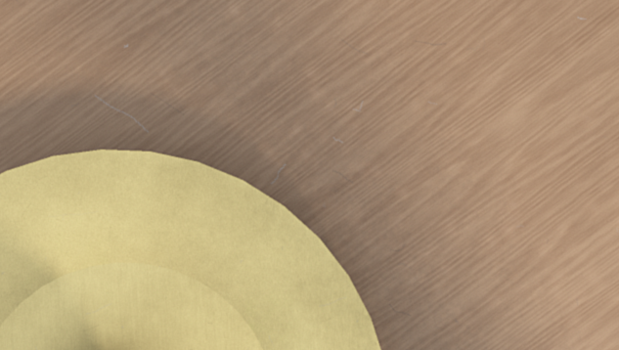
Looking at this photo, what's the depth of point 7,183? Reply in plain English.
From the viewpoint of this photo, point 7,183 is 26.8 cm away.

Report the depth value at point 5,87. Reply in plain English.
The z-distance from the camera to point 5,87 is 28.4 cm.

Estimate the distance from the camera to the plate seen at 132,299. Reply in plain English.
Relative to the camera, the plate seen at 132,299 sits at a depth of 28.1 cm.

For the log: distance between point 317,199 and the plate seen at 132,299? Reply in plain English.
The real-world distance between point 317,199 and the plate seen at 132,299 is approximately 10.4 cm.

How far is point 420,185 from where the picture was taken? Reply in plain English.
The depth of point 420,185 is 28.8 cm.

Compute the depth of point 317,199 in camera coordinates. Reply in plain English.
Judging by eye, point 317,199 is 28.7 cm from the camera.

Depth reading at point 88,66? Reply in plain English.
From the lens, point 88,66 is about 28.5 cm away.

